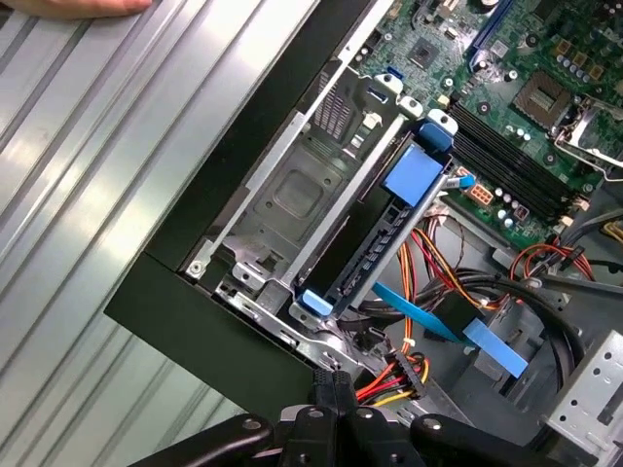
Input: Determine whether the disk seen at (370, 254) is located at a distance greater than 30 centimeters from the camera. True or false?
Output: false
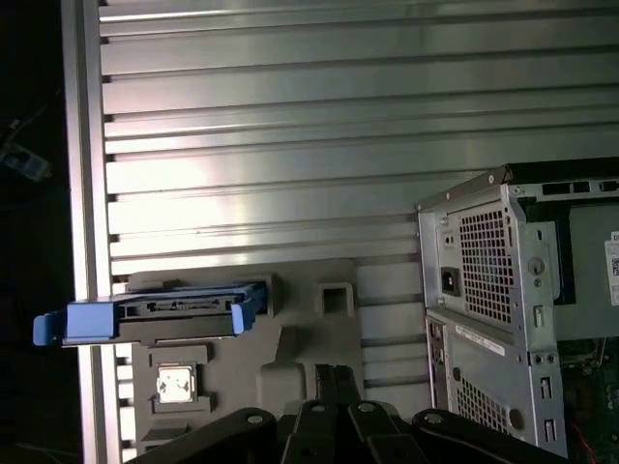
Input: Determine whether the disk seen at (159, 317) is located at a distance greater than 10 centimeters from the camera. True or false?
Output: true
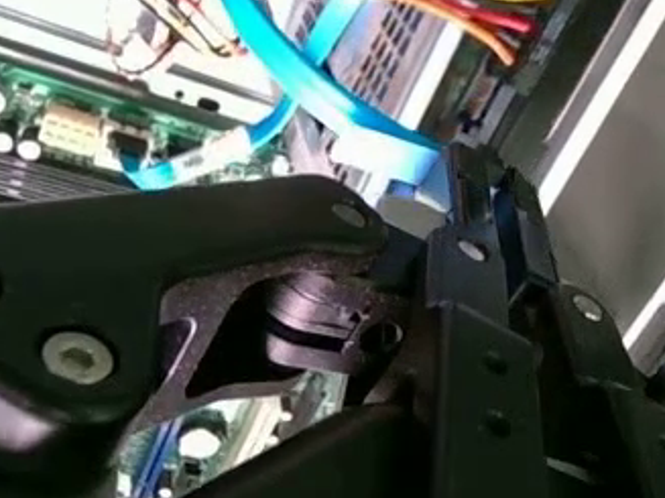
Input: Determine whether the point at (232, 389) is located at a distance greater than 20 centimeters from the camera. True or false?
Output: false
